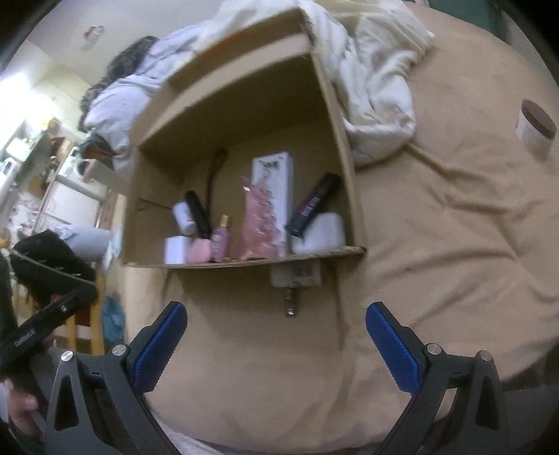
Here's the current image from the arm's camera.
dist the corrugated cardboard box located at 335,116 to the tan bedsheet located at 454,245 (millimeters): 161
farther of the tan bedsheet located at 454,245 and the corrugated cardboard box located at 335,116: tan bedsheet
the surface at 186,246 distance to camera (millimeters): 290
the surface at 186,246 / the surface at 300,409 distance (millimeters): 256
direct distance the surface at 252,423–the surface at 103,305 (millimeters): 1460
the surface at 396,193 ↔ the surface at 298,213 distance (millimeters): 109
